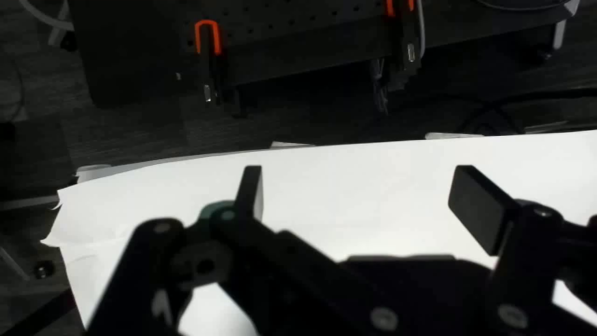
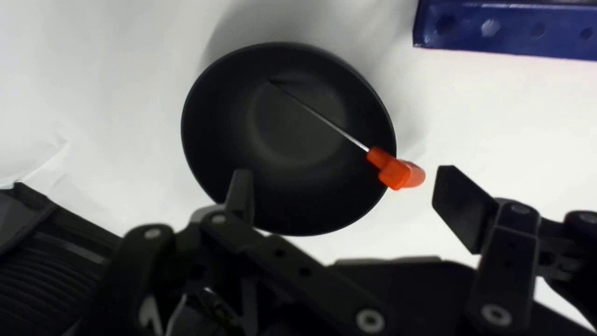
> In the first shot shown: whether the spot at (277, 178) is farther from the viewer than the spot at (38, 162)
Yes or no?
no
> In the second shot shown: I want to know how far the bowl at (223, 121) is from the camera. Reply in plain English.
Its depth is about 23.1 cm.
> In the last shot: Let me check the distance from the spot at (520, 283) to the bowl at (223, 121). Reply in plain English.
Best guess: 19.4 cm.
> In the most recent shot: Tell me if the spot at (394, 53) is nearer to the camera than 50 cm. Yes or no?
yes
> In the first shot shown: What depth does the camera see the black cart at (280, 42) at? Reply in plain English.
Around 41.9 cm.
